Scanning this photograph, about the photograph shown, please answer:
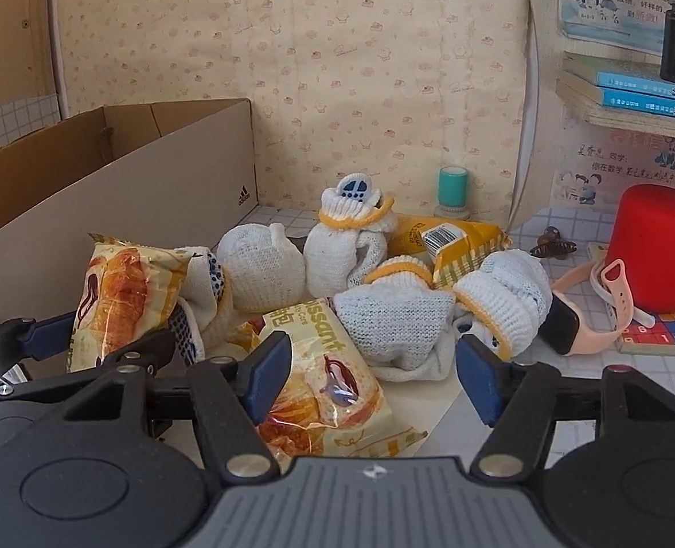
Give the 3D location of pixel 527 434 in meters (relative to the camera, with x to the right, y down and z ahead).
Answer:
(0.032, 0.028, 0.065)

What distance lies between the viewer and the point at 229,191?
404 mm

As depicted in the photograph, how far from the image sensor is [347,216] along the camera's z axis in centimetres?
27.0

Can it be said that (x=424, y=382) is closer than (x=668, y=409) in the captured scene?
No

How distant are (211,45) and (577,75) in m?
0.343

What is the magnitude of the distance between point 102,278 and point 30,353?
5.6 centimetres

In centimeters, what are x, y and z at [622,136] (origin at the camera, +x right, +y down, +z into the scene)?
(23.8, -11.3, 28.8)

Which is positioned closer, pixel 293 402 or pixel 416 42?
pixel 293 402

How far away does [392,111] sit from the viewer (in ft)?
1.200

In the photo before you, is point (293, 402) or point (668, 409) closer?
point (668, 409)

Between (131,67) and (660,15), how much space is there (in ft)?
1.777

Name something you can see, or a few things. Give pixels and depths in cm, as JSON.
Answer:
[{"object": "puzzle book", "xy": [674, 330], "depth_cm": 23.0}, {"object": "brown hair clip", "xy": [550, 246], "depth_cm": 33.9}, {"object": "yellow snack pack", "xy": [450, 238], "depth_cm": 27.5}, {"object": "pink smartwatch", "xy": [561, 327], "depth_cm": 24.0}]

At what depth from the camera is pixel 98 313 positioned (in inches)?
7.13

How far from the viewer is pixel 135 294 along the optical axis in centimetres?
18.9

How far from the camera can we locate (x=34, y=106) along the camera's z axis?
44.3 centimetres

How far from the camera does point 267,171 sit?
17.50 inches

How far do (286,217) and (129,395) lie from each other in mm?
374

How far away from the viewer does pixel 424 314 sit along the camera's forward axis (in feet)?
0.724
